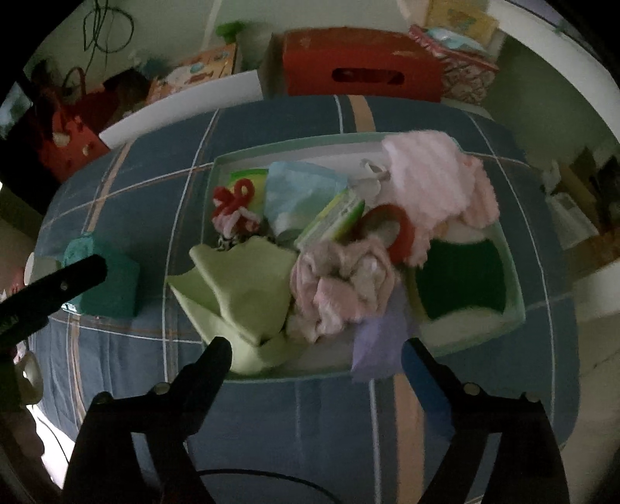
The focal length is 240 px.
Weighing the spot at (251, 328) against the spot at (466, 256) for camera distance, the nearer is the spot at (251, 328).
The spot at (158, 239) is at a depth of 23.9 cm.
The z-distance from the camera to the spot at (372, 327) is 16.1 cm.
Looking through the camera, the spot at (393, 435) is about 16.9 cm away.
